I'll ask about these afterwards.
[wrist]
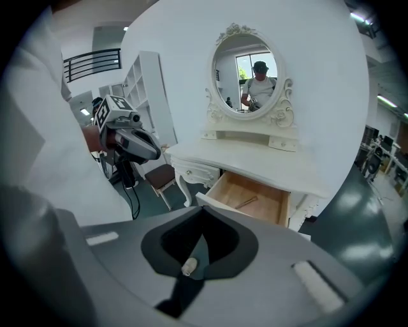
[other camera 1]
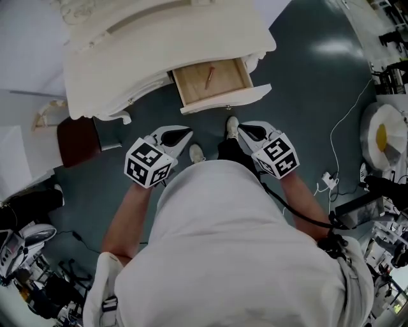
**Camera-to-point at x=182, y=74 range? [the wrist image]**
821 millimeters.

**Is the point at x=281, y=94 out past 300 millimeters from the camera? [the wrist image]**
Yep.

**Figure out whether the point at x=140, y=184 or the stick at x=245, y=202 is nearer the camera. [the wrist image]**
The stick at x=245, y=202.

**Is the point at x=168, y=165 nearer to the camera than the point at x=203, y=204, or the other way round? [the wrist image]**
The point at x=203, y=204.

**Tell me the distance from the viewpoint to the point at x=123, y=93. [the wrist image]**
1282 millimeters.

